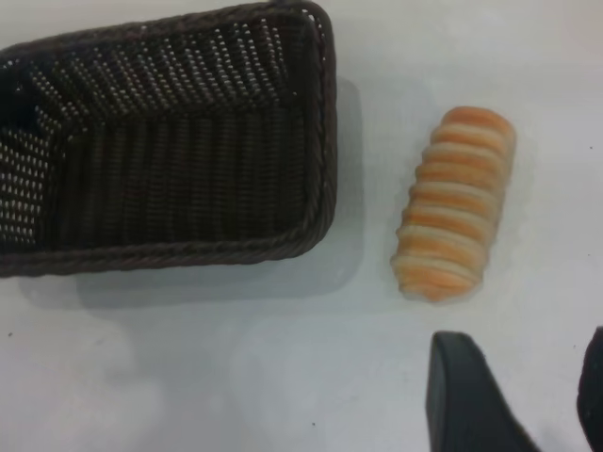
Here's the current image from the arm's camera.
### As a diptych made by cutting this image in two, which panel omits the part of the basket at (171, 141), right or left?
right

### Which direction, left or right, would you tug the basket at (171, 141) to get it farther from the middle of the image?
left

